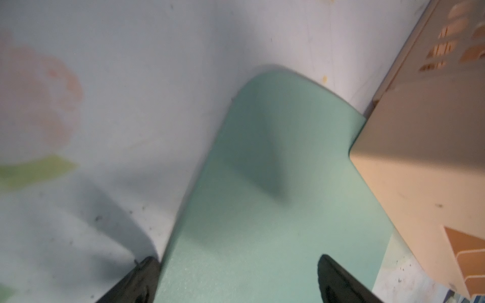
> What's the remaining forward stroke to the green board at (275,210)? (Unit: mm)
About 25mm
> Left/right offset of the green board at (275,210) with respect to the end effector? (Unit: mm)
Right by 25mm
